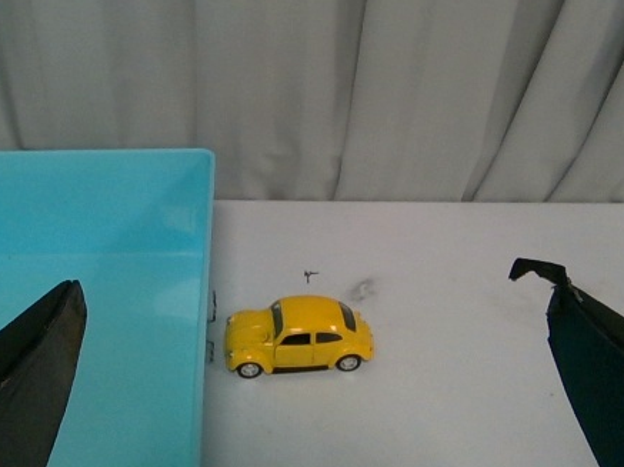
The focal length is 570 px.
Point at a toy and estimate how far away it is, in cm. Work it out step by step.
Location: (306, 332)
Endpoints: (226, 340), (370, 329)
Span in the image = √((370 − 226)² + (340 − 329)²) = 144 px
True span ≈ 10.1 cm
Distance from the camera = focal length × true span / span in the image = 570 × 10.1 / 144 = 40.0 cm
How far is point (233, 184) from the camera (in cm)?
55.8
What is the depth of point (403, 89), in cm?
48.5
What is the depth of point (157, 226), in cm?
48.4
